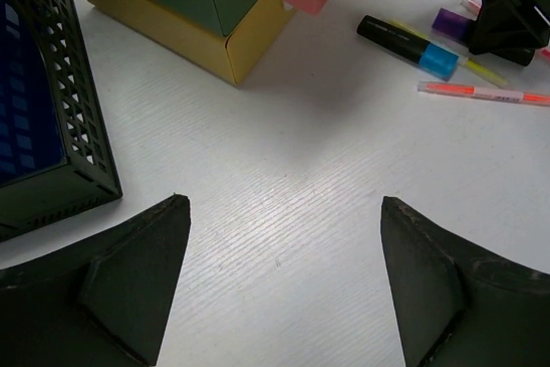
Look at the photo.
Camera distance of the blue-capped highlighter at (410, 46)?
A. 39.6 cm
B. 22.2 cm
A. 39.6 cm
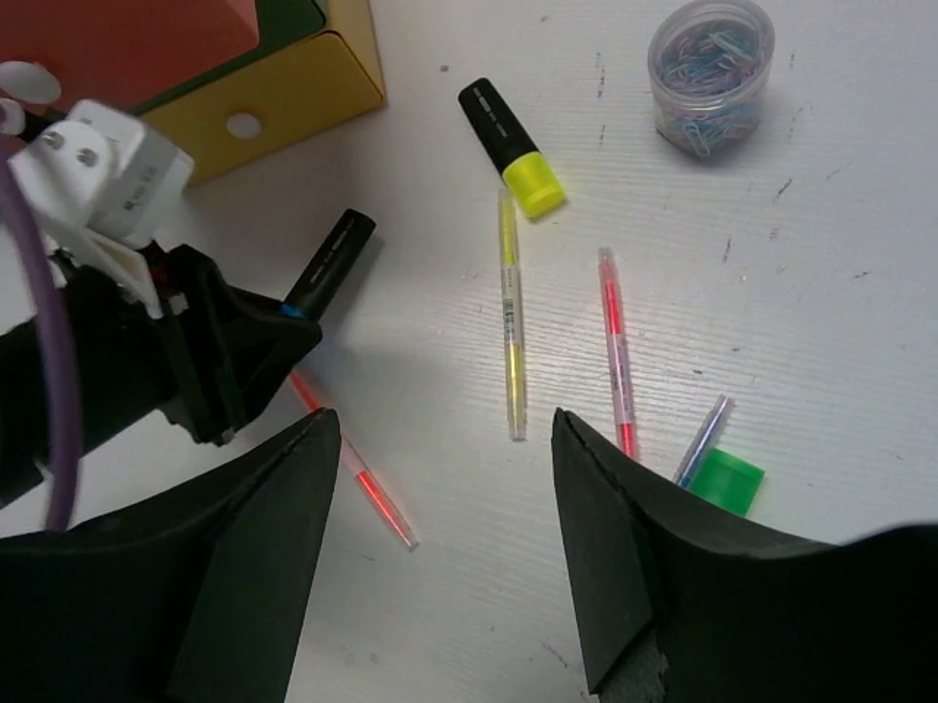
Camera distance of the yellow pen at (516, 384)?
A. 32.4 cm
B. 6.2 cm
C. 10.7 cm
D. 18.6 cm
A. 32.4 cm
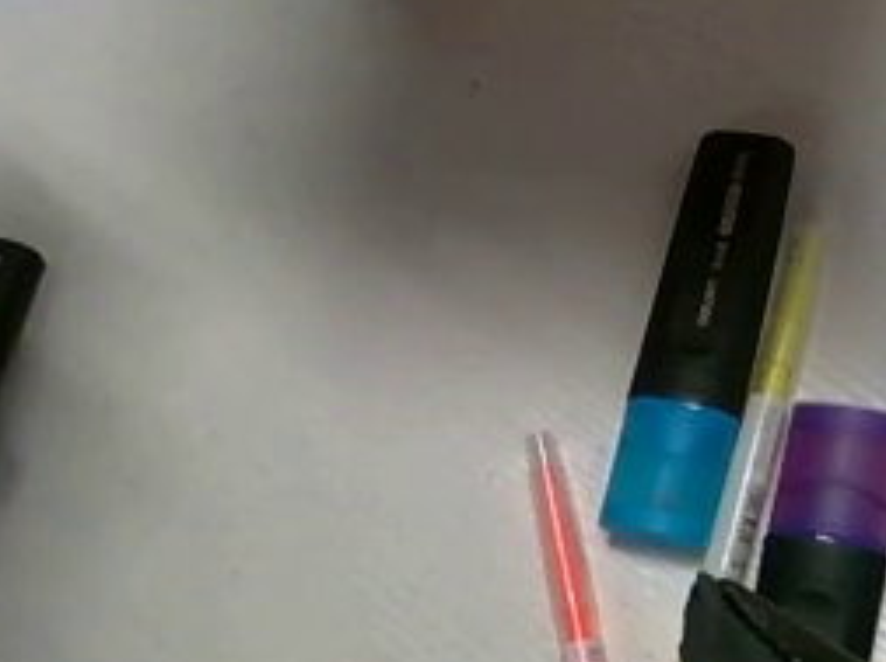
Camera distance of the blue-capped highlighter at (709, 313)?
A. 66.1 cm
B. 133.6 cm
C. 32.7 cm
C. 32.7 cm
